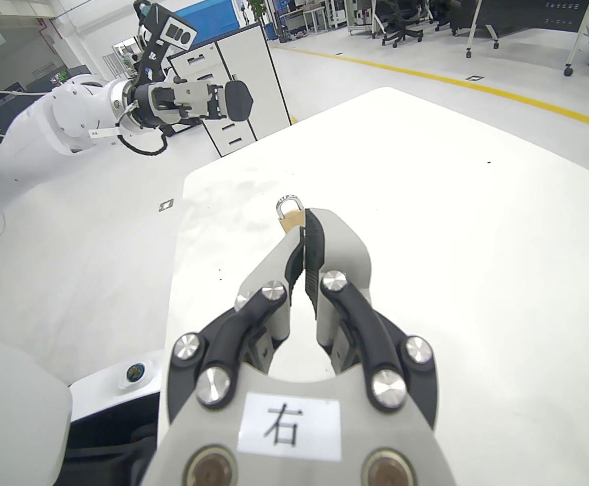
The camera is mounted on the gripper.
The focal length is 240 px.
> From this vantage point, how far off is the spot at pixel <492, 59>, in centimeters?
Roughly 191.5 cm.
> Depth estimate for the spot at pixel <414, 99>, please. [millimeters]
Its depth is about 498 mm.
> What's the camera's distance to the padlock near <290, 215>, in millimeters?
353 mm or so.
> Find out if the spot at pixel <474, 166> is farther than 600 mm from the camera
No
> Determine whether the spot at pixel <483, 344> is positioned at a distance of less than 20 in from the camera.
Yes
